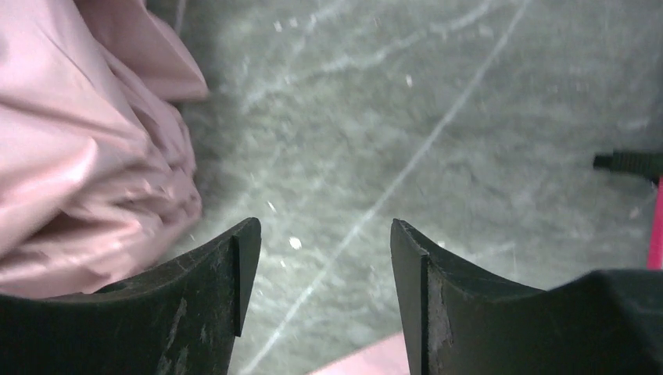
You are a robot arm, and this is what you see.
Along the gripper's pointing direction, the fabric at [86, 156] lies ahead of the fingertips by 1.1 inches.
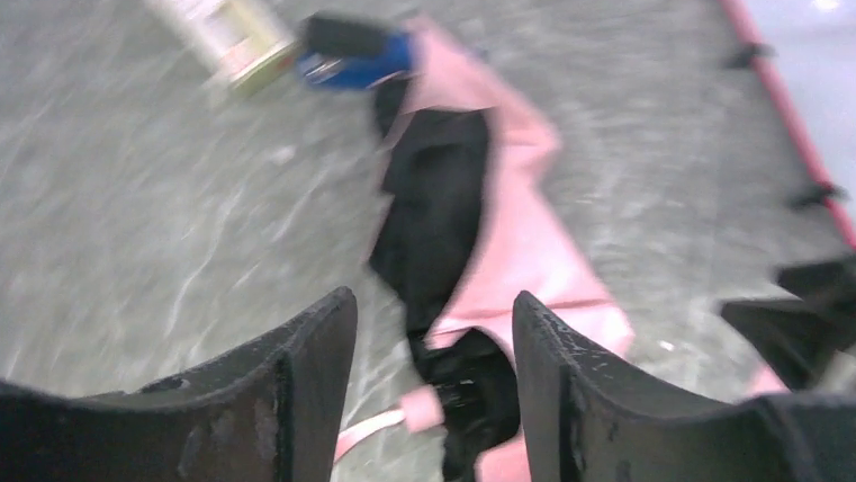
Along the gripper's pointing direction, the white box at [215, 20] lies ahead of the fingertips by 10.9 inches.
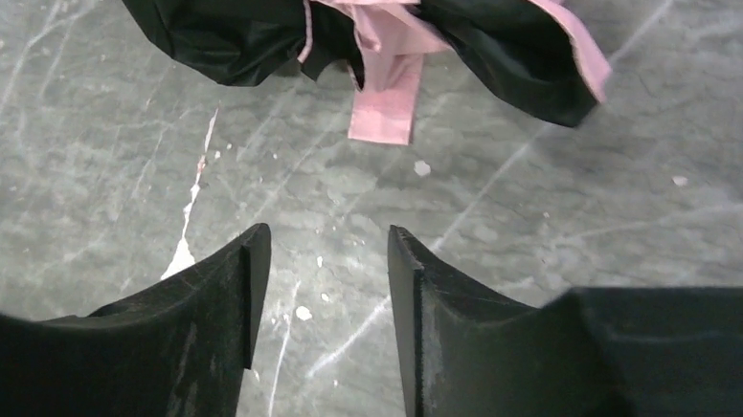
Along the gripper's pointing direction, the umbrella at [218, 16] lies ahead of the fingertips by 3.0 inches.
